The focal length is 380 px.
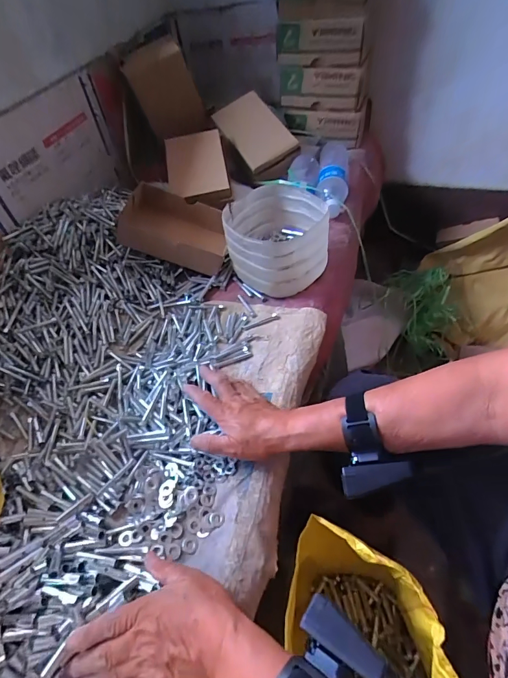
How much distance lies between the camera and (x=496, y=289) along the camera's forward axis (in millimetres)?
1056

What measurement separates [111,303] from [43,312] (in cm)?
10.8

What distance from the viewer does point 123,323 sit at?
661mm

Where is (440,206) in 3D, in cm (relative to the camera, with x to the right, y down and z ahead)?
(54.5, -38.6, 111.8)

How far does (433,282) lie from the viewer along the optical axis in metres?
1.031

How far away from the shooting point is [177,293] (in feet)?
2.295

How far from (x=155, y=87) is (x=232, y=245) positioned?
537mm

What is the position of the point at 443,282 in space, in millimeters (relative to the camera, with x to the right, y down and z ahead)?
(508, -152, 1029)

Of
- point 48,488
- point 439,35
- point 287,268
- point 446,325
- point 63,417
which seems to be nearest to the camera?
point 48,488

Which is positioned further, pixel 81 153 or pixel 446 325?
pixel 446 325

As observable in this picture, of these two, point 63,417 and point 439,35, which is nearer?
point 63,417

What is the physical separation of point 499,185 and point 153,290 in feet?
3.264

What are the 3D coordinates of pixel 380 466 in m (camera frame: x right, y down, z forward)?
(0.132, 0.133, 0.401)

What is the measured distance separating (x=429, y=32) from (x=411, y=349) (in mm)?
717

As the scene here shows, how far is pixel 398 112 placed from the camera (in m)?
0.952

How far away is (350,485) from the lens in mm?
401

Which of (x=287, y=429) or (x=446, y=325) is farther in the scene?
(x=446, y=325)

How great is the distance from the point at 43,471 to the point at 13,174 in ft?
1.746

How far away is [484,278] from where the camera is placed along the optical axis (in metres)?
1.089

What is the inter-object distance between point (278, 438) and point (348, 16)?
0.897 m

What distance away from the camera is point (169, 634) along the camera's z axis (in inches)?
13.29

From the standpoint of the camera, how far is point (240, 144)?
1.084 m

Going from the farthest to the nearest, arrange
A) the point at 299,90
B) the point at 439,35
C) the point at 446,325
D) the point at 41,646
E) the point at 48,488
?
the point at 446,325 → the point at 299,90 → the point at 439,35 → the point at 48,488 → the point at 41,646
